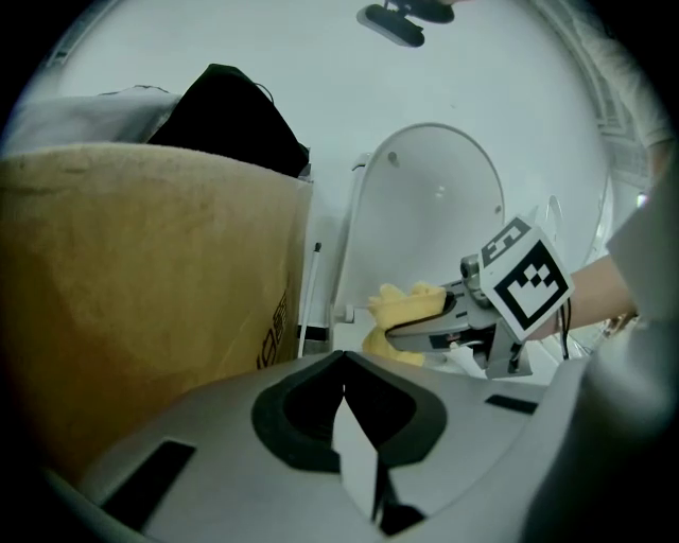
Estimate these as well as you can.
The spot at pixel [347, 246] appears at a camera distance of 26.4cm.
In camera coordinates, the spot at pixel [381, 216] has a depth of 24.9cm.
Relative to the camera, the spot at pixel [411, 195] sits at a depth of 23.7cm.
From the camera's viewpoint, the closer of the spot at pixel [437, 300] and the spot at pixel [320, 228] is the spot at pixel [437, 300].
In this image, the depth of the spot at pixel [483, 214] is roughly 25.1cm.
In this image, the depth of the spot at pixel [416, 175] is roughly 22.4cm.
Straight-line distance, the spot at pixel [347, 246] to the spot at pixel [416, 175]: 16.7cm.
